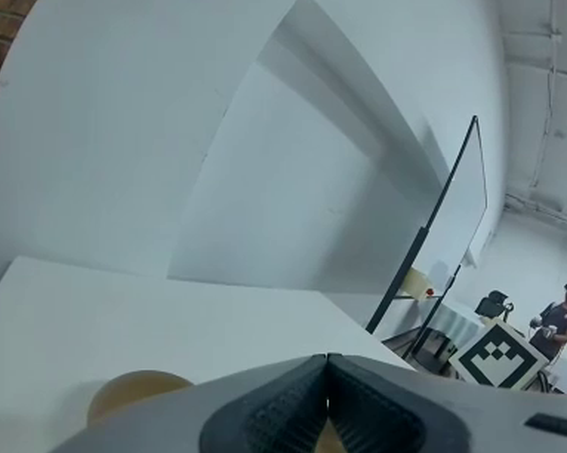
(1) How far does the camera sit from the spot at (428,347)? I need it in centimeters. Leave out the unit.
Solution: 218.6
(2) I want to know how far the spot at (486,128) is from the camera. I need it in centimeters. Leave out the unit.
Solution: 125.3
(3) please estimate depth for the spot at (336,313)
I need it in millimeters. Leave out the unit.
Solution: 636
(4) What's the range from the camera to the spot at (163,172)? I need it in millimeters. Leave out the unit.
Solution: 381
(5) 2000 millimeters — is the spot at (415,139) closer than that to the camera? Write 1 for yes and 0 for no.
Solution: 1
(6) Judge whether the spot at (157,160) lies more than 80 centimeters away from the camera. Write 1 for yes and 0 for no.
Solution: 0
